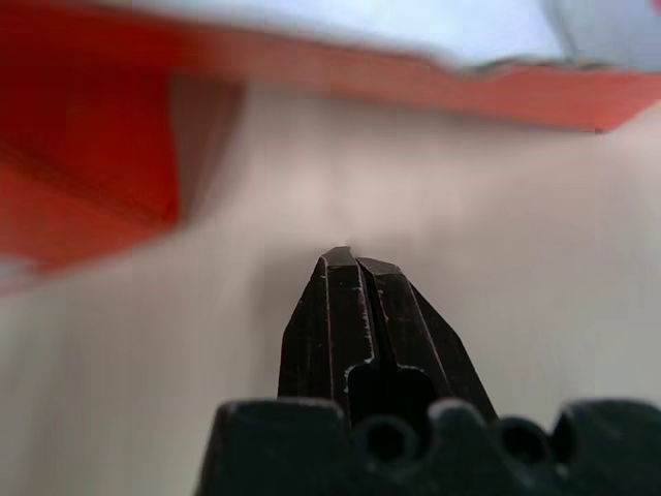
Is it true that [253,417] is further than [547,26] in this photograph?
No

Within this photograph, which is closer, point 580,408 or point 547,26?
point 580,408

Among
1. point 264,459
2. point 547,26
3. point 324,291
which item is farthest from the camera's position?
point 547,26

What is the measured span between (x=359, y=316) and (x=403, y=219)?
0.051 metres

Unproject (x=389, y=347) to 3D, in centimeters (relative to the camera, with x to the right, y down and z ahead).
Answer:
(1.0, 1.6, 6.5)

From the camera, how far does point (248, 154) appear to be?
121 millimetres

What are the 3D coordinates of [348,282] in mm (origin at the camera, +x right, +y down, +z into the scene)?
(4, 7, 76)

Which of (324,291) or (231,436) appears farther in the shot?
(324,291)

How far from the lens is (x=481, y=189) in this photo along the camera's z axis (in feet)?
0.369

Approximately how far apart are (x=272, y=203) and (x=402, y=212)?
38 millimetres

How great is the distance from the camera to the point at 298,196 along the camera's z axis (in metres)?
0.120

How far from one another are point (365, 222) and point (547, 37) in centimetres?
6.9

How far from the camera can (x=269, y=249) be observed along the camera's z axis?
0.382ft

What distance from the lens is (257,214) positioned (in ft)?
0.392

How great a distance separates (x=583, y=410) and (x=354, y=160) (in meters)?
0.085

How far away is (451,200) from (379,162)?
23 mm

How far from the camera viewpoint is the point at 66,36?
0.088m

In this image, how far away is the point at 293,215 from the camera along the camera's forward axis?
4.66 inches

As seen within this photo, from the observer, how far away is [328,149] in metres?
0.122

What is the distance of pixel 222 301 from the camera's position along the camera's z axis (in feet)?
0.369

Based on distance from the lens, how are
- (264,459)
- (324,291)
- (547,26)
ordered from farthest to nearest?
(547,26) → (324,291) → (264,459)

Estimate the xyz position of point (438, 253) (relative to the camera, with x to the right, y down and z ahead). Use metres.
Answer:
(0.030, 0.002, 0.110)

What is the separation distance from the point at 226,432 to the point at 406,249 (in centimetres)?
7.2
